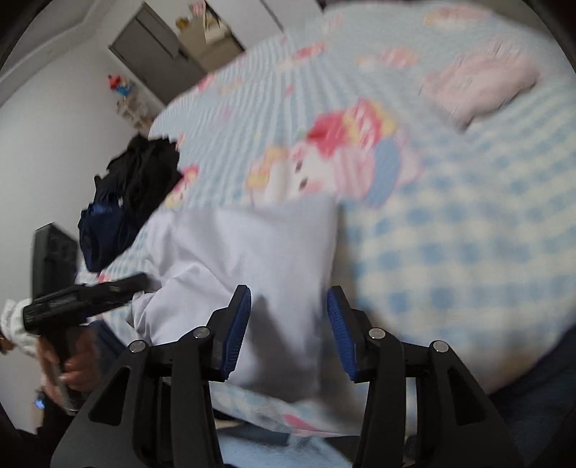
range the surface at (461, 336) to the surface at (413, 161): 145 millimeters
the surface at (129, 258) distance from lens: 344 millimeters
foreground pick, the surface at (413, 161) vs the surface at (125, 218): the surface at (413, 161)
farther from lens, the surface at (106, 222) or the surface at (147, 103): the surface at (147, 103)
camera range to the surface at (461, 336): 93 millimeters
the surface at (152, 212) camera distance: 432 millimeters
